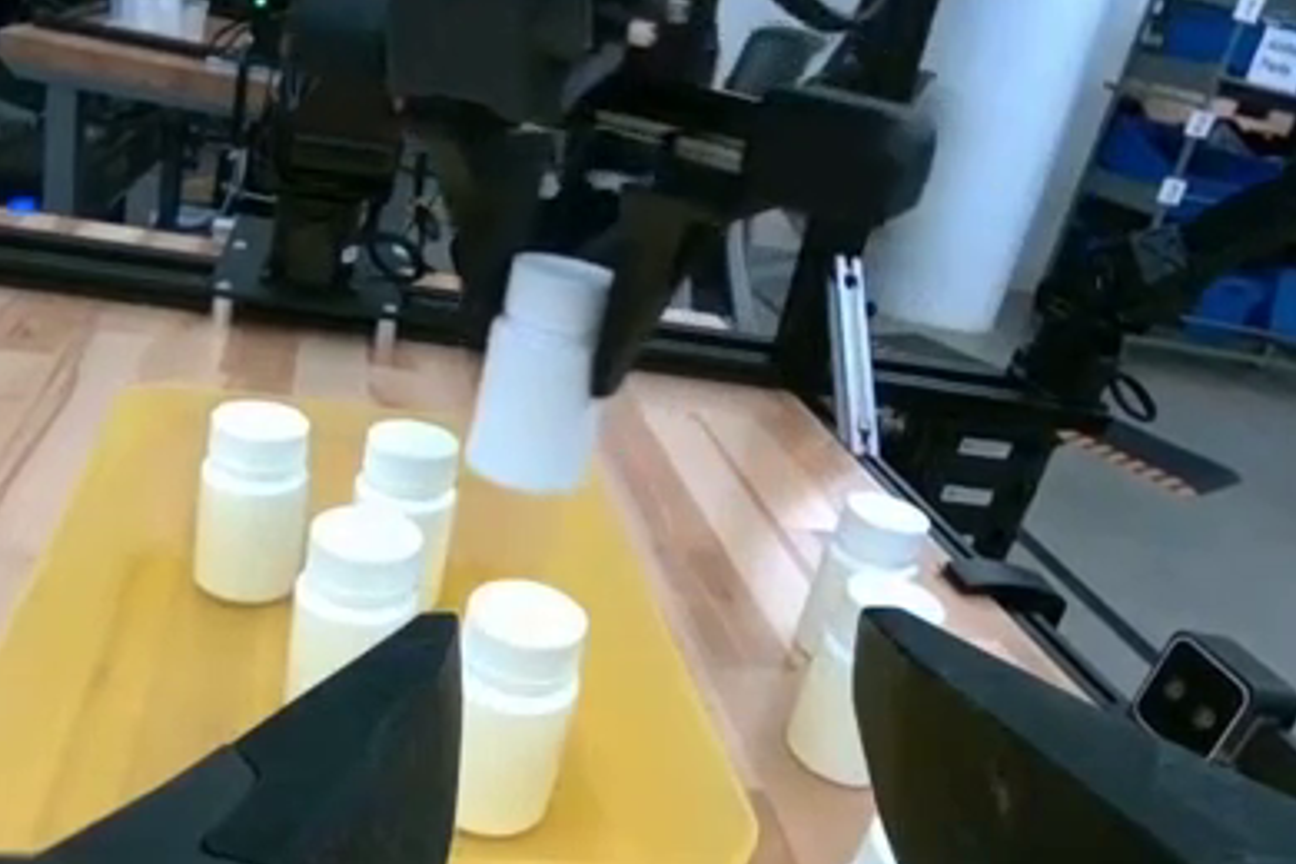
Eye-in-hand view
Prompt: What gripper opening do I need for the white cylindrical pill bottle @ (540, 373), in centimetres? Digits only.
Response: 3.3

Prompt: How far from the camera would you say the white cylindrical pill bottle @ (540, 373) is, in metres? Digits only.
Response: 0.328

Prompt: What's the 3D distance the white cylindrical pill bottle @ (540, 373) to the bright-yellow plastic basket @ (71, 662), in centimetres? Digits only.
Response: 17.3

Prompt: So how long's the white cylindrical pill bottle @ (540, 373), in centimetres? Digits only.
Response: 7.5

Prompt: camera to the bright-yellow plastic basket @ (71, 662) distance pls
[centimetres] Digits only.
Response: 33.7

